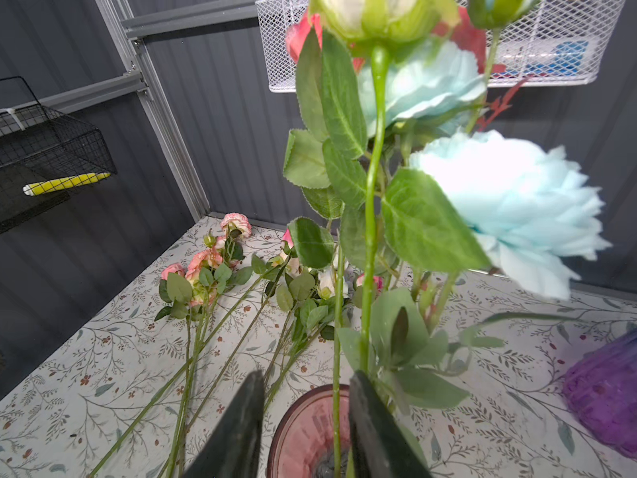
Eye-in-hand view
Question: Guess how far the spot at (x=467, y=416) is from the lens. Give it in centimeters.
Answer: 38.3

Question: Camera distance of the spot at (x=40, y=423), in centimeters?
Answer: 42.8

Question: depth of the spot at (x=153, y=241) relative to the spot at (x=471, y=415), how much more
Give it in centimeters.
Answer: 36.8

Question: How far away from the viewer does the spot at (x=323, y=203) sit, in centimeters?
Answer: 19.0

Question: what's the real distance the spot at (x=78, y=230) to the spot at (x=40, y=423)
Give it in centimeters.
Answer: 34.6

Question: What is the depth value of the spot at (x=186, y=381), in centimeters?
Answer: 43.7

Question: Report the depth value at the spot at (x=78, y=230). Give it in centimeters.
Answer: 57.5

